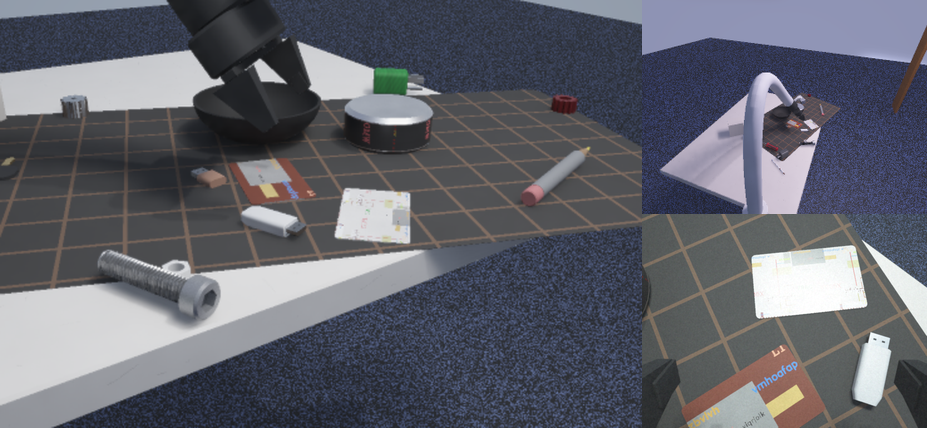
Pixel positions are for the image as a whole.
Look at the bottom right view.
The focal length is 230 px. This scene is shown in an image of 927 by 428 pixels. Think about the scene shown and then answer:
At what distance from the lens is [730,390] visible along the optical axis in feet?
0.524

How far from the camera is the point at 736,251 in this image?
0.617 ft

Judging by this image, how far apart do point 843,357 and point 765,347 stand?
5.8 cm

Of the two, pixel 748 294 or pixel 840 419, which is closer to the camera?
pixel 840 419

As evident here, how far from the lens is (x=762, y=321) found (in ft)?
0.567

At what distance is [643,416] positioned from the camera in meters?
0.072

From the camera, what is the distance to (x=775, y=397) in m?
0.158

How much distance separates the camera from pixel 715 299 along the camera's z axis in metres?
0.177

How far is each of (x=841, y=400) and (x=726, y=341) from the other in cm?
9.2

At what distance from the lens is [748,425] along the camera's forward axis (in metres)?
0.154

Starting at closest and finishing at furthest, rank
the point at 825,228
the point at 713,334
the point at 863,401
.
1. the point at 863,401
2. the point at 713,334
3. the point at 825,228

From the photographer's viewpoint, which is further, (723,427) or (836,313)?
(836,313)

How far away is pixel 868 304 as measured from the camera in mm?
176

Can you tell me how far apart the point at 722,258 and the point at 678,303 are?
0.165ft

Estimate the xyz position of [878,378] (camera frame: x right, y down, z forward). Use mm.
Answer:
(63, 39, 152)

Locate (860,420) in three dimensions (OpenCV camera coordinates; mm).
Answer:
(52, 68, 155)

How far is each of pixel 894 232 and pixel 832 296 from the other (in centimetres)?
98.1
